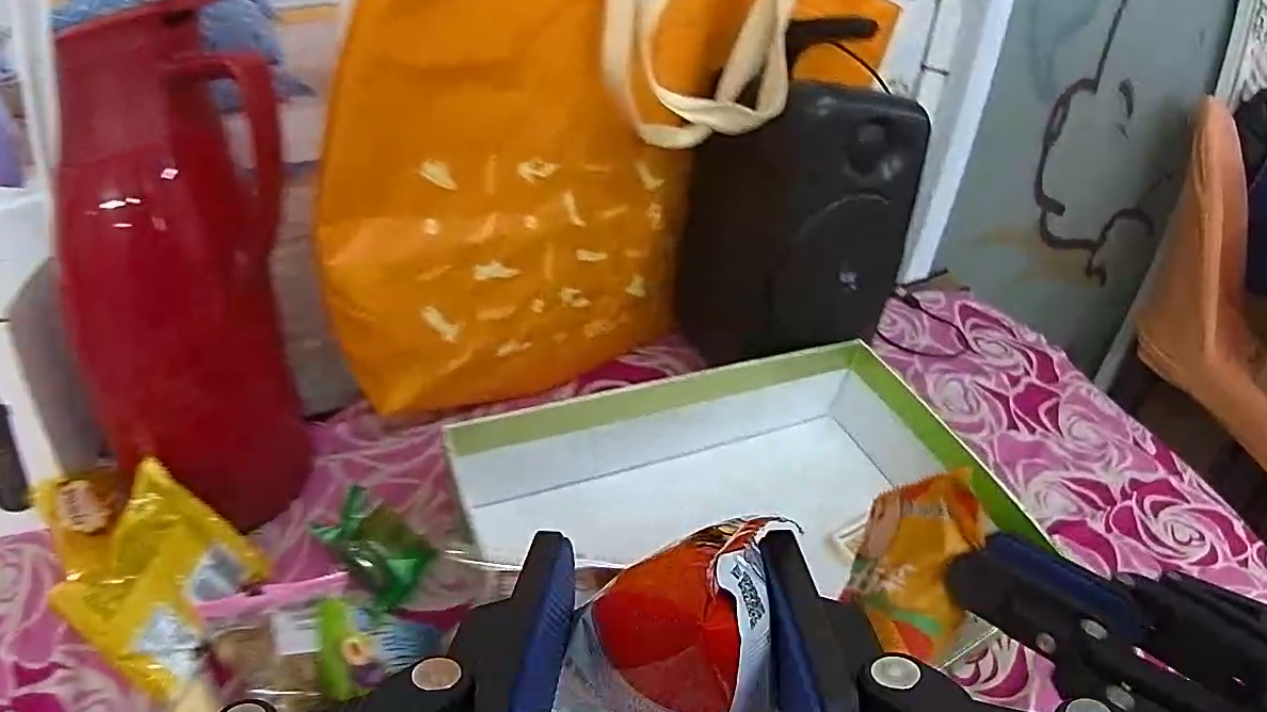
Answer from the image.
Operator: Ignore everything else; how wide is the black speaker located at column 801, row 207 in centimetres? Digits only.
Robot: 15.2
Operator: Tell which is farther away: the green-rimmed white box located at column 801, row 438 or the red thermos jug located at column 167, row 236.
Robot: green-rimmed white box
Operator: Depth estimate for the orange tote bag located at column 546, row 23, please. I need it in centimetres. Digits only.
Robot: 30.5
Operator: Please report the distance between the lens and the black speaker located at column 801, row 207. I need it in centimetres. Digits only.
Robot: 37.3
